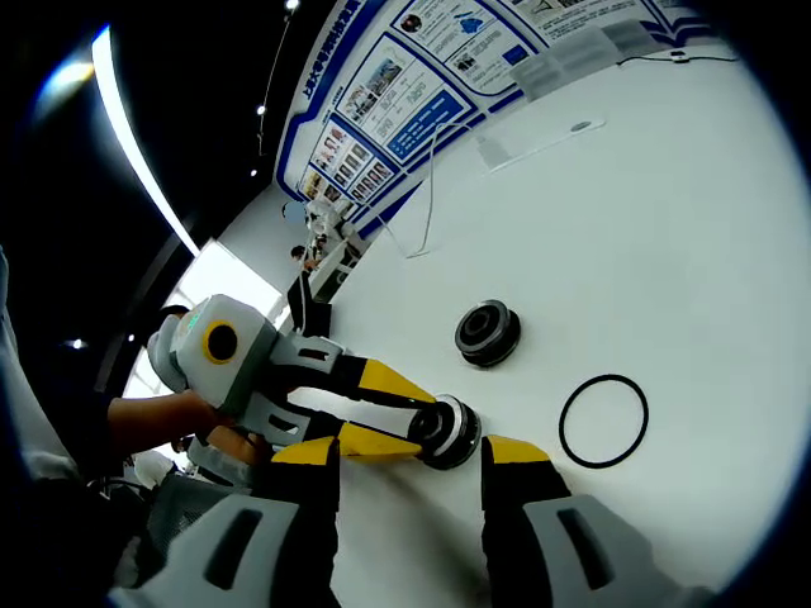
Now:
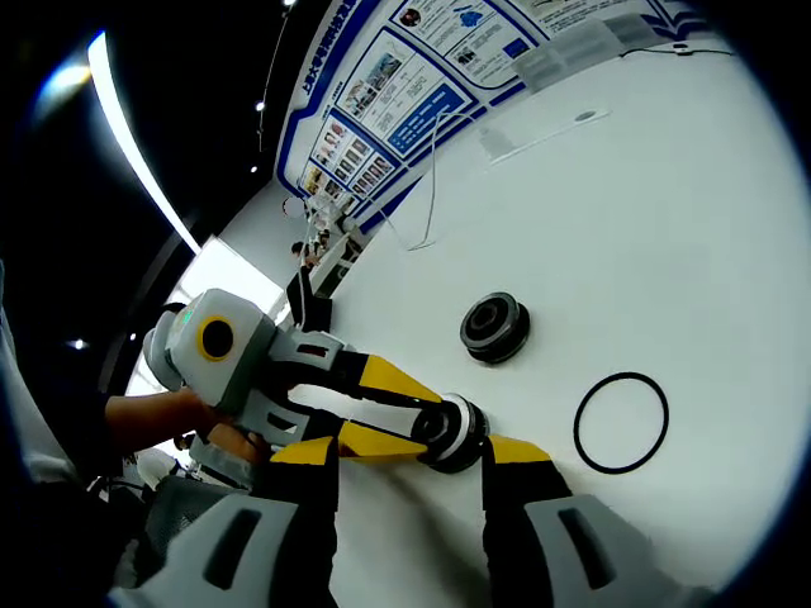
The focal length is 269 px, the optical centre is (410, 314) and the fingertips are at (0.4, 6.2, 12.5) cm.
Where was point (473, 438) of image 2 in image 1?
[465, 436]
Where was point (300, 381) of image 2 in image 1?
[301, 384]
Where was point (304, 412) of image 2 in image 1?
[305, 413]
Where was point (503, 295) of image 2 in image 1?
[495, 303]
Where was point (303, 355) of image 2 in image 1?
[304, 359]
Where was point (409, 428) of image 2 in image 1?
[406, 428]
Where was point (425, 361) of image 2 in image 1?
[420, 364]
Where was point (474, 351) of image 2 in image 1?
[468, 355]
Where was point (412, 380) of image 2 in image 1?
[408, 382]
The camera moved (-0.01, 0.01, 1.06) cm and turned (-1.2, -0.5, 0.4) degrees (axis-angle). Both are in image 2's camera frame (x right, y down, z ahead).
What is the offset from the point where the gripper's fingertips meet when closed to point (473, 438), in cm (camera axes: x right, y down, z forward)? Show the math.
In image 1: (465, 436)
Lens distortion: small
Without the rotation = (465, 436) rotated by (1.2, 0.5, -0.4) degrees = (468, 429)
Shift in y = 429 − 438 = -9 px, too small to triangulate
Depth ≈ 11.7 cm
Right of the camera ≈ 3.0 cm
Down from the camera ≈ 5.9 cm
Offset = (right, down, depth) − fingertips = (3.0, 5.9, 11.7) − (0.4, 6.2, 12.5) = (2.6, -0.3, -0.8) cm
Would the fingertips close on that exact spot? maybe
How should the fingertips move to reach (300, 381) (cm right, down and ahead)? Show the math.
In image 1: (301, 384)
Lens distortion: small
Without the rotation = (301, 384) rotated by (1.2, 0.5, -0.4) degrees = (305, 379)
Shift in x = 305 − 300 = 5 px, too small to triangulate
Depth ≈ 16.6 cm
Right of the camera ≈ -7.4 cm
Down from the camera ≈ 4.5 cm
Offset = (right, down, depth) − fingertips = (-7.4, 4.5, 16.6) − (0.4, 6.2, 12.5) = (-7.8, -1.7, 4.1) cm
Would the fingertips close on that exact spot? no
